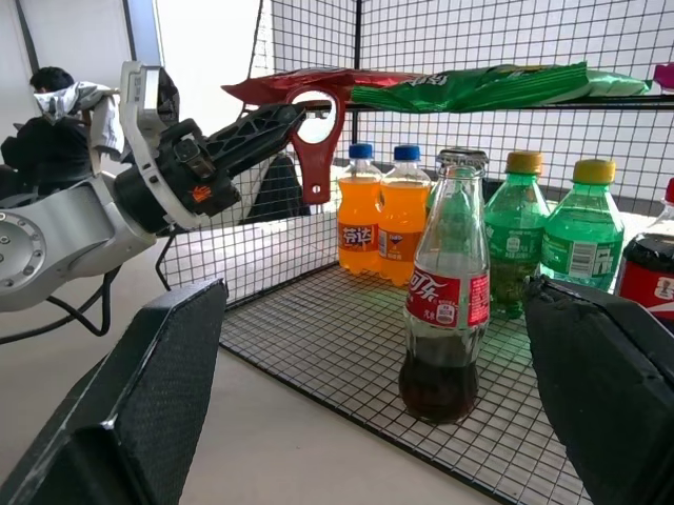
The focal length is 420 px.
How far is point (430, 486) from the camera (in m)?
0.242
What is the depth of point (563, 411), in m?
0.081
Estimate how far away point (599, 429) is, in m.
0.070
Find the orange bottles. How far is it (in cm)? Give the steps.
Location: (373, 224)
Edge pixels: (357, 274), (360, 143)
Size in the image = sqrt((360 - 357)**2 + (274 - 143)**2) = 131 px
Actual size ~ 15.7 cm
Depth = focal length * actual size / size in the image = 420 * 15.7 / 131 = 50.3 cm
